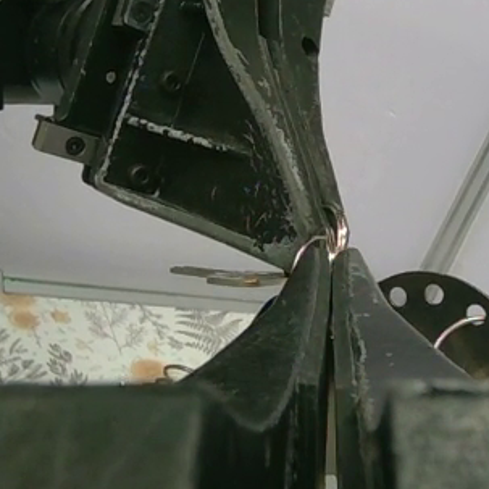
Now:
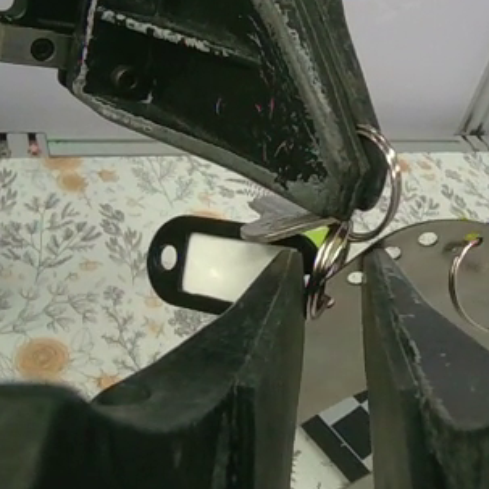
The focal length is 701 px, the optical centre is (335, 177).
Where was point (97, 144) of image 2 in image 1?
[53, 285]
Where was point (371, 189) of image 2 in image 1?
moved
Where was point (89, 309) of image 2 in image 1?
hidden
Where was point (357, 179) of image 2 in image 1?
moved
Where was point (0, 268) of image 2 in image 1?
out of view
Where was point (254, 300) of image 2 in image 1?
on the gripper
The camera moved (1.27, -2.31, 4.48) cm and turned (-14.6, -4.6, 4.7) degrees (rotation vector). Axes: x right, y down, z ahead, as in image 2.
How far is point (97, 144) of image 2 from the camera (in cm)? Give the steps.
In image 1: (53, 285)
Lens distortion: small
Corrected for the turn = (53, 285) rotated by (14.6, 4.6, -4.7) degrees = (121, 125)
Shift in x = 121 - 97 = 24 px
Pixels from centre = 121 - 335 = -214 px
Depth = (focal length * move right - pixels from centre * move ahead) / shift = (701 * 1.27 - (-214) * 4.48) / 24 = (890.27 - (-958.72)) / 24 = 1848.99 / 24 = 77.0 cm
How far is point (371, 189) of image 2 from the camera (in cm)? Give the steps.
In image 1: it moved, so can't triangulate
Depth by eye ≈ 14.1 cm
